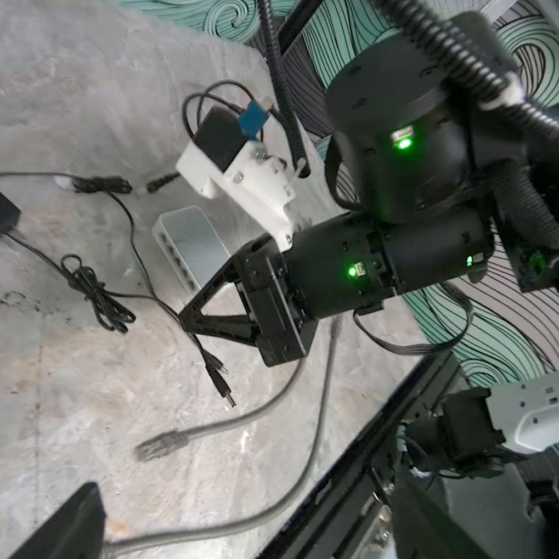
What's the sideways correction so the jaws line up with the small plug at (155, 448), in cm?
8 cm to the left
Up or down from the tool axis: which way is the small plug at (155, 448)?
down
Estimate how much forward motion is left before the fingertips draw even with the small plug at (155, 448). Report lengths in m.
around 0.16 m
